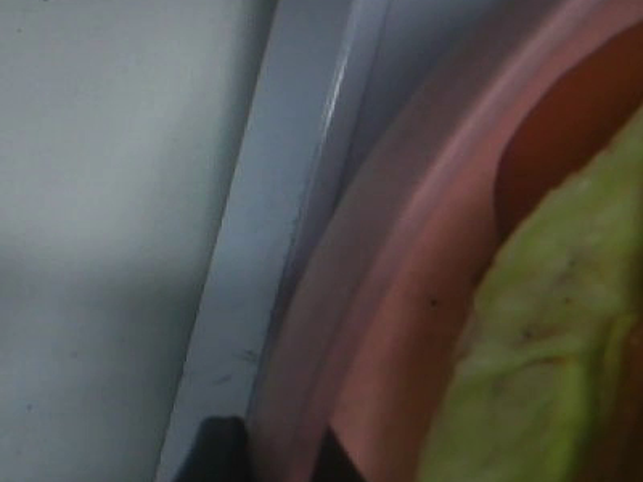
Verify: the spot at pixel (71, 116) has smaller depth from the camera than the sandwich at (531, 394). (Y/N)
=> N.
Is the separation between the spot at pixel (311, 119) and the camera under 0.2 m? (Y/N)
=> Y.
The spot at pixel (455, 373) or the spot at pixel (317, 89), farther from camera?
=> The spot at pixel (317, 89).
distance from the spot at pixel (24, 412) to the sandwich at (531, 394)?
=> 0.116 m.
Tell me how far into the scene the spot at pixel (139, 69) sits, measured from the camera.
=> 0.180 m.
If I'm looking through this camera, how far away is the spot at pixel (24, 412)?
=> 0.178 m.
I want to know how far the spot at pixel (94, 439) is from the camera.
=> 0.189 m.
